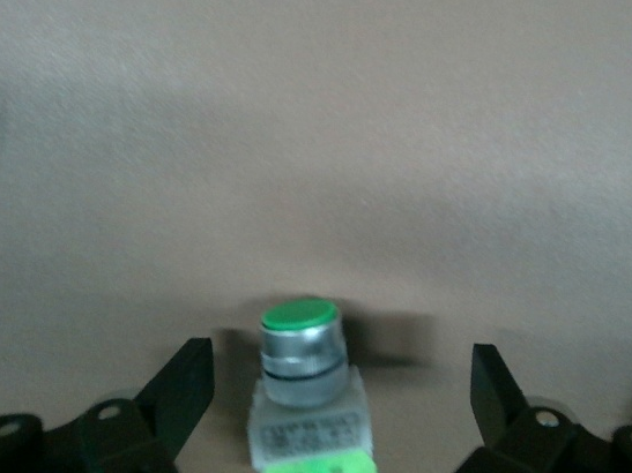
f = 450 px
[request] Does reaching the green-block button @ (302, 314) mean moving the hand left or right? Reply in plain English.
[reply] Looks like left.
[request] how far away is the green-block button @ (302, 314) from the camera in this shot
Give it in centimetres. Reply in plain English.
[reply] Maybe 14.4cm.
